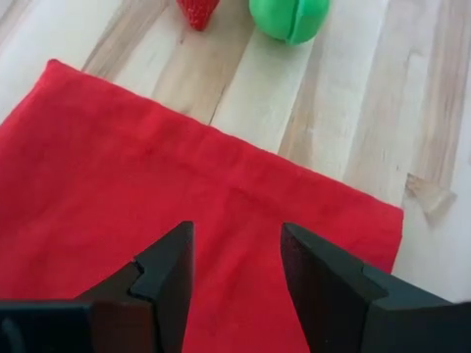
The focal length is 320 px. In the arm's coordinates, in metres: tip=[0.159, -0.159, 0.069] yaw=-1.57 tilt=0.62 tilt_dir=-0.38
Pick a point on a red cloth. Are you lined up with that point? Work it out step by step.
Red cloth: at (158, 205)
Going straight down, the gripper lands at: (191, 241)
Offset right in the picture ~ -0.021 m
Offset up in the picture ~ 0.020 m
Picture right, in the arm's axes = (cos(yaw), sin(yaw)) = (cos(-1.57), sin(-1.57)) = (0.001, -1.000)
Picture up, in the arm's axes = (-sin(yaw), cos(yaw)) = (1.000, 0.001)
Move = offset right * picture right + offset up * picture up = -0.021 * (0.001, -1.000) + 0.020 * (1.000, 0.001) = (0.020, 0.021) m
Target = tip + move = (0.159, -0.159) + (0.020, 0.021) = (0.179, -0.138) m
Distance to move = sqrt(0.020**2 + 0.021**2) = 0.029 m
Lined up (within 0.02 m)? 0.029 >= 0.02, so no
